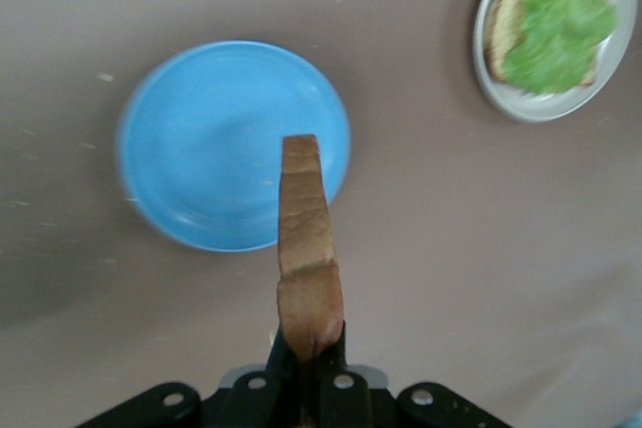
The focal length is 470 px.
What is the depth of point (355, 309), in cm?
56.4
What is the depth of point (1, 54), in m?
0.356
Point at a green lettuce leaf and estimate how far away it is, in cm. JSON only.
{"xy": [568, 12], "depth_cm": 47.9}
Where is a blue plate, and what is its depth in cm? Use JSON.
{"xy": [206, 124], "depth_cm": 42.1}
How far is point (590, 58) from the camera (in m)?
0.511
